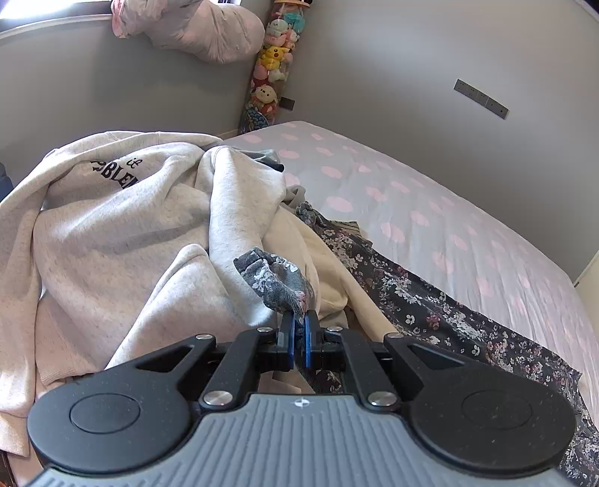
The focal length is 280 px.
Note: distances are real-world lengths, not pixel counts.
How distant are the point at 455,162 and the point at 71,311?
2015mm

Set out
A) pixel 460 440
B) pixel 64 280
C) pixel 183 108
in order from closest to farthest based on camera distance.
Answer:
pixel 460 440
pixel 64 280
pixel 183 108

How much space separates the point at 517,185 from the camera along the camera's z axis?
1486 millimetres

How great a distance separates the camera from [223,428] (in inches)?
1.94

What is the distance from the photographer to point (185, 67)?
3.774ft

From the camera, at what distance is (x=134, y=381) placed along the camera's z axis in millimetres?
59

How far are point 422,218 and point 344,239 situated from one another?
0.36 meters

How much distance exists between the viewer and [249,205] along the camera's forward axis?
259 millimetres

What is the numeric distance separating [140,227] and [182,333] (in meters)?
0.11

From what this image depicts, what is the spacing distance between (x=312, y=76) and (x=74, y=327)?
6.638 ft

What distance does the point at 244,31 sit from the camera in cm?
120.3

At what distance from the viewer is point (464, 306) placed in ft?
1.65

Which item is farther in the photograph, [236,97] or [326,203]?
[236,97]

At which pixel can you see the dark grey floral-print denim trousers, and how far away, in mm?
(431, 296), 493 mm

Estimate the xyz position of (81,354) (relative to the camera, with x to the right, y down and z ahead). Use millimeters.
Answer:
(-216, 103, 195)

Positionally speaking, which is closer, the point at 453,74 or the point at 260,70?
the point at 453,74

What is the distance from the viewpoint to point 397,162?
1.12 m

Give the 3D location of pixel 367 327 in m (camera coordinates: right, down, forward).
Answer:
(0.086, 0.103, 0.351)
